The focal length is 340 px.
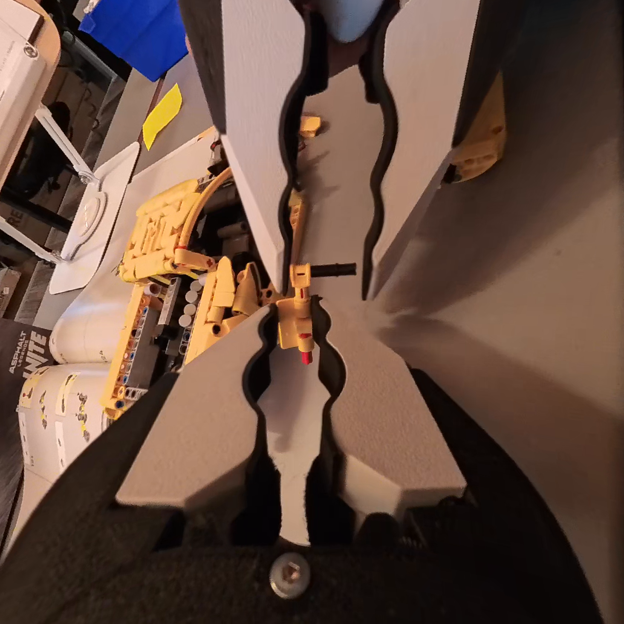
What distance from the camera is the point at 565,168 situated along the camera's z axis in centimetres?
15.5

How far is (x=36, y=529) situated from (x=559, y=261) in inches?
7.04

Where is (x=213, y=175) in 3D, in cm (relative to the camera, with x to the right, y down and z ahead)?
(-7.7, -10.3, 26.8)

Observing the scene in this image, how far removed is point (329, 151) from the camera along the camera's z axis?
0.25 meters

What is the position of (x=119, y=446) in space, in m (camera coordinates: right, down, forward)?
(-0.042, 0.029, 0.070)

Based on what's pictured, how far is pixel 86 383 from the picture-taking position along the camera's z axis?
26.6 cm

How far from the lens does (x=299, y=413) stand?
18.5cm

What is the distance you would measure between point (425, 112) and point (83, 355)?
35.0cm

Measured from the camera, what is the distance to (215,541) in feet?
0.17

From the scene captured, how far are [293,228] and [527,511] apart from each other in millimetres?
199

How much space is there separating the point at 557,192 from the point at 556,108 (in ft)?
0.14

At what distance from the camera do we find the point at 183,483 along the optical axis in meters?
0.06

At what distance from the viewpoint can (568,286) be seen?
13.7 centimetres

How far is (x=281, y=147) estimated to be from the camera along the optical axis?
11.9 cm

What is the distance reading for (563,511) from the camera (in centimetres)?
11.3

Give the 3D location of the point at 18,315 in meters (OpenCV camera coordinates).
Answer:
(-2.719, 0.043, 3.048)
